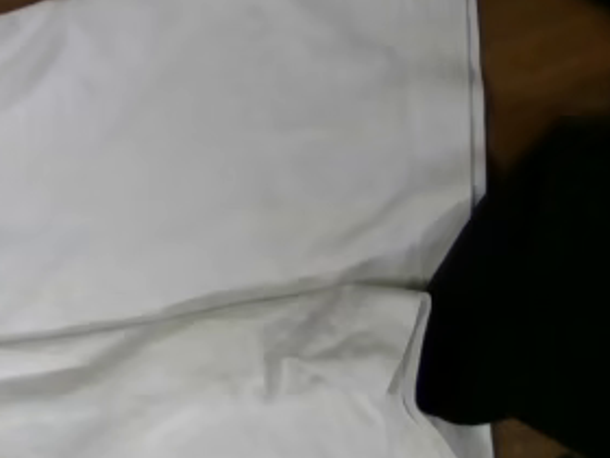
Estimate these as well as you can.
Prompt: How much distance separates the camera from the spot at pixel column 173, row 195?
Response: 13.2 inches

Prompt: Checking: how far is the spot at pixel column 245, row 408 from my camera right now?
Response: 13.2 inches

Prompt: Distance of the spot at pixel column 393, row 424 from the lens?
Response: 13.0 inches

Prompt: From the camera's point of view, is the spot at pixel column 46, row 439 more than 6 inches away? (yes/no)
Response: yes

Prompt: how far away is the spot at pixel column 417, row 75 from the spot at pixel column 393, row 424
Response: 6.2 inches

Prompt: What's the length of the vector from the spot at pixel column 554, row 121 to the spot at pixel column 173, row 195?
Response: 6.8 inches

Prompt: Tell me the distance from the viewpoint to the spot at pixel column 447, row 437.
Response: 12.9 inches

Prompt: What depth does the camera see the spot at pixel column 554, row 121 at?
Response: 12.5 inches

